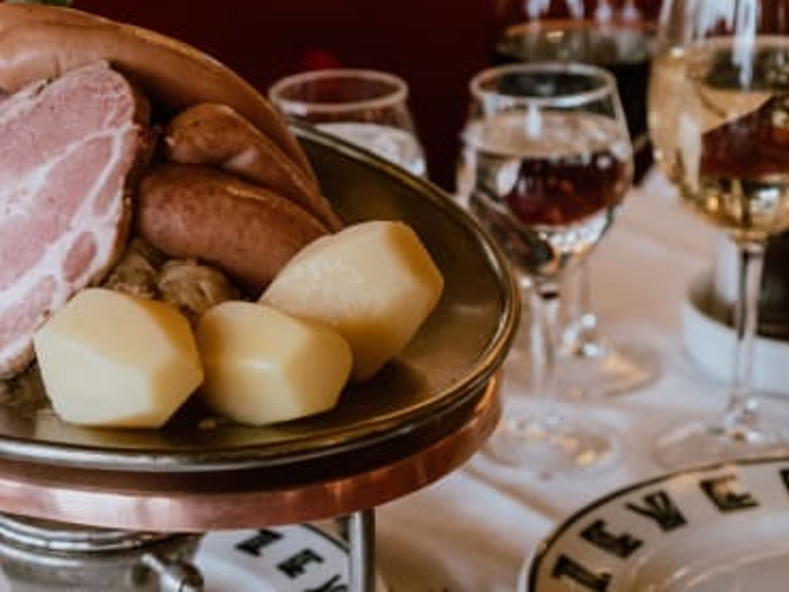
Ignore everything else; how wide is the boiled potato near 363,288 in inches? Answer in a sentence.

It's about 2.1 inches across.

